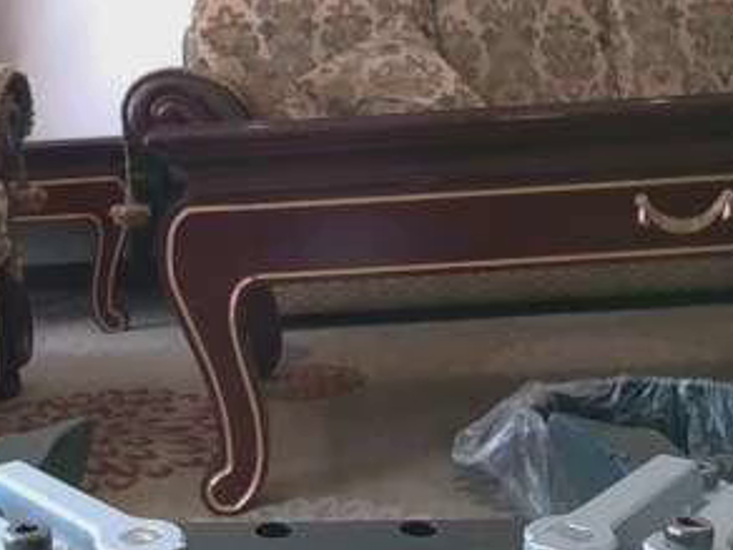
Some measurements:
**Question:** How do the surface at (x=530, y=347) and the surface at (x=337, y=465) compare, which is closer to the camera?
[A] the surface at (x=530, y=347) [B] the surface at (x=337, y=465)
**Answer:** B

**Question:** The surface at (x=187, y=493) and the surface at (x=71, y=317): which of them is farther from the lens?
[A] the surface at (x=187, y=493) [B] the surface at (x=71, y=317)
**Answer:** B

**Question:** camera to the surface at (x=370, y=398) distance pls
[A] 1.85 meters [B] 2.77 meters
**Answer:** A

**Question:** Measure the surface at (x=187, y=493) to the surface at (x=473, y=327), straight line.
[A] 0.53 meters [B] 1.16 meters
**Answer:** B

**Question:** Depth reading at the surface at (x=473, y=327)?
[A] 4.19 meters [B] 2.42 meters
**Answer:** B

